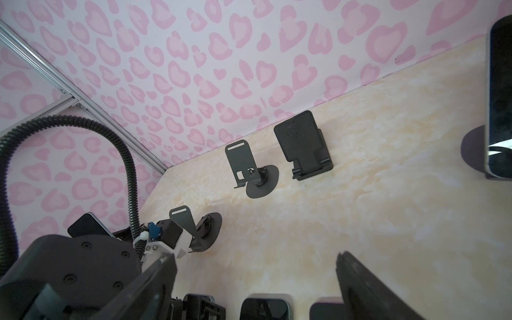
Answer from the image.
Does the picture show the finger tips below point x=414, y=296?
No
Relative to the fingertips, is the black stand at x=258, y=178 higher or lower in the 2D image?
Higher
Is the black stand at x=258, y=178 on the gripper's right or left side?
Right
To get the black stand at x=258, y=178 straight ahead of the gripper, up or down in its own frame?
Down
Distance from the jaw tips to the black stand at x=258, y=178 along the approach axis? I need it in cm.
22.9 centimetres
